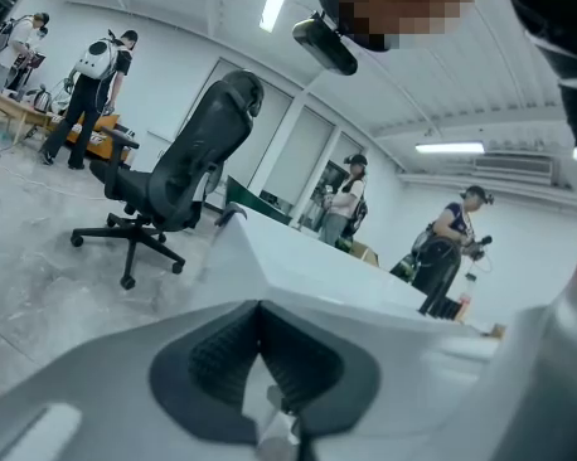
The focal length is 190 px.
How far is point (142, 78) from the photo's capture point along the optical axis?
188.7 centimetres

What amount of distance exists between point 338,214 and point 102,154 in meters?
3.05

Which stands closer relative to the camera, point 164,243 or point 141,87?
point 164,243

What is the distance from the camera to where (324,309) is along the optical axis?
0.30m

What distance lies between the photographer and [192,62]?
6.912 feet

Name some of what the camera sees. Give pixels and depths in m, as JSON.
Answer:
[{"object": "office chair", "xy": [173, 180], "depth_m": 0.699}]

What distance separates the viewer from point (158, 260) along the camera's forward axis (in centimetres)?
97.5

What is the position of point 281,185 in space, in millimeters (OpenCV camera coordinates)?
(-114, -811, 3387)

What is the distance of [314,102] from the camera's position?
305.6 centimetres

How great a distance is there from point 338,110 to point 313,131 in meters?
0.60

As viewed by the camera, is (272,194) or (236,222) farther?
(272,194)

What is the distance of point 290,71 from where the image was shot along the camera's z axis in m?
2.50

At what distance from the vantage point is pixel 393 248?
160.38 inches

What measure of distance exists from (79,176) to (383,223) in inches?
208.10

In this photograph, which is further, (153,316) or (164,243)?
(164,243)

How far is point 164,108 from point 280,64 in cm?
204.0

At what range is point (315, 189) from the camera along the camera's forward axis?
364.9cm

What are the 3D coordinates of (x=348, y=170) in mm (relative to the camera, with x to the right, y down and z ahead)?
(1252, -1198, 3771)
